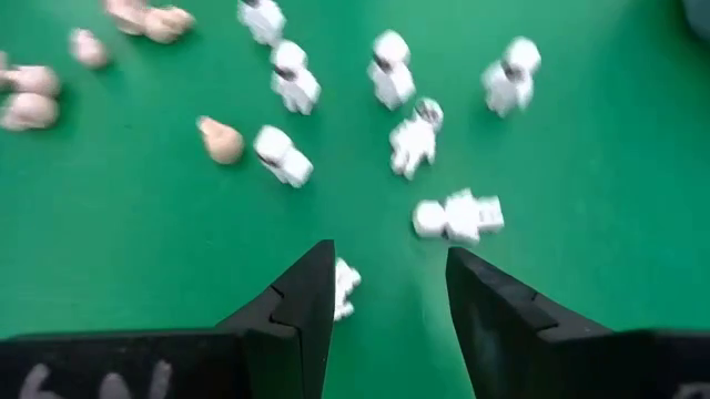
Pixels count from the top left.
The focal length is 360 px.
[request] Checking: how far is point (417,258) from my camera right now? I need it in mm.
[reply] around 148 mm
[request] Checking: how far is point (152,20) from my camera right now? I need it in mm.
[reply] around 184 mm
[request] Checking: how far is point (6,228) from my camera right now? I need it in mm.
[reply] around 160 mm
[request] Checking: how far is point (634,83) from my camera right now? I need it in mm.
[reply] around 173 mm
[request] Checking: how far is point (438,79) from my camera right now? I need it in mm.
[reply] around 178 mm
